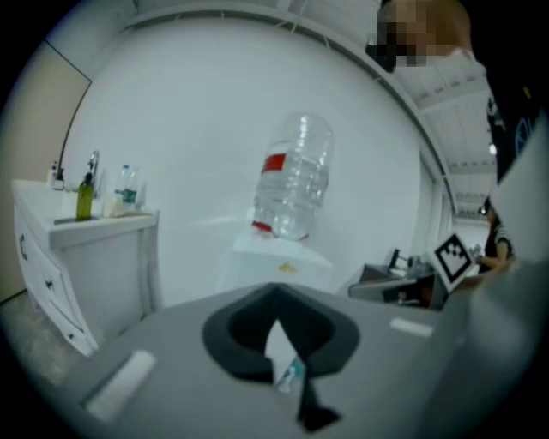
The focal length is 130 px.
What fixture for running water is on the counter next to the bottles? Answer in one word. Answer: Faucet
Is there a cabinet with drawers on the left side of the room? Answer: Yes, there is.
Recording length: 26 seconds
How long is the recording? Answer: 26 seconds
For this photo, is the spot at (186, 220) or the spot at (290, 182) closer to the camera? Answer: the spot at (290, 182)
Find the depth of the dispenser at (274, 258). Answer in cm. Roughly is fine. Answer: 33 centimeters
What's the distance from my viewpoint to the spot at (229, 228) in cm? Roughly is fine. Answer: 62 centimeters
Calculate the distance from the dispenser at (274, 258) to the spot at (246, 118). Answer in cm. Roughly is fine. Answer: 72 centimeters
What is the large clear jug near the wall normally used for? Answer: It is normally used to hold drinking water.
